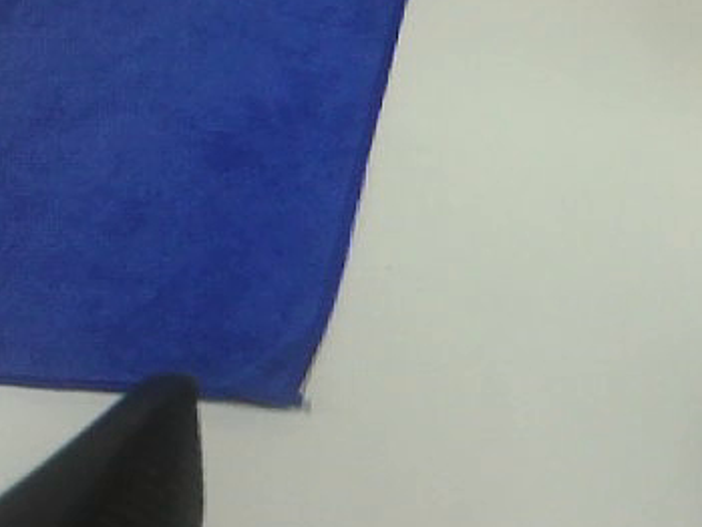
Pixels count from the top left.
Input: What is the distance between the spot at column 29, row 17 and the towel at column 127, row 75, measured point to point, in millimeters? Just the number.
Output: 70
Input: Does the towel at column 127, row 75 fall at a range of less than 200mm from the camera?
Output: no
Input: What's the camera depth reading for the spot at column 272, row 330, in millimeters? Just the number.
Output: 407
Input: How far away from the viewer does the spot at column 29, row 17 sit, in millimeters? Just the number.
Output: 519
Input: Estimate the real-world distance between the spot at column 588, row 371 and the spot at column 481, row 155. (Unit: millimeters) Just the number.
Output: 113
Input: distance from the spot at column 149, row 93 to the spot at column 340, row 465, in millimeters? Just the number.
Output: 211
